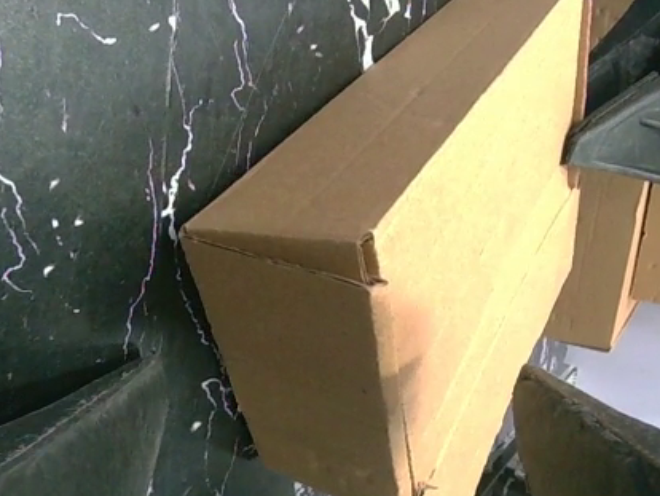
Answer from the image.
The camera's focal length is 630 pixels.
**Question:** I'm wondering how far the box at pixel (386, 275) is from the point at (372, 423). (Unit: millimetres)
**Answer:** 43mm

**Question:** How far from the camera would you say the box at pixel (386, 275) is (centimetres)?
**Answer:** 12.5cm

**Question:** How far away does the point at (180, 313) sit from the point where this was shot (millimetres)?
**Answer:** 156mm

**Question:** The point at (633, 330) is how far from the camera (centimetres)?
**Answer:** 69.1cm

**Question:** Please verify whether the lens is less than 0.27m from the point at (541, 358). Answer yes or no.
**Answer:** no

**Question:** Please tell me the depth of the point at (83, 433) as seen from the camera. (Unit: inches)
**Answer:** 4.0in

